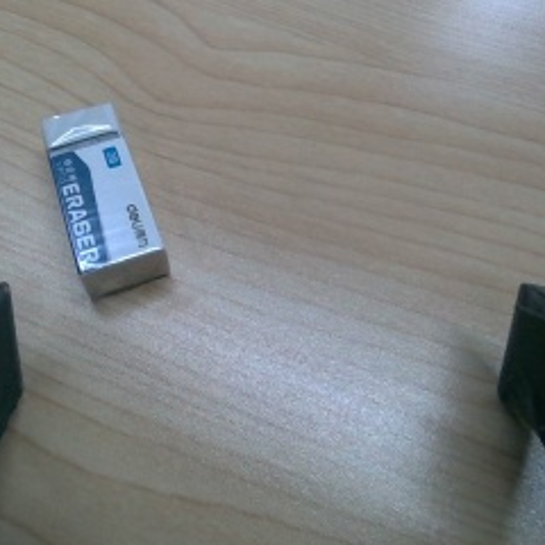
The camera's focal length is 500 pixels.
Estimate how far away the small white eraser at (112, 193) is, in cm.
10.1
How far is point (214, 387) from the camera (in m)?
0.097
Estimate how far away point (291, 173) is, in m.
0.120
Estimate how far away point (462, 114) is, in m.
0.129
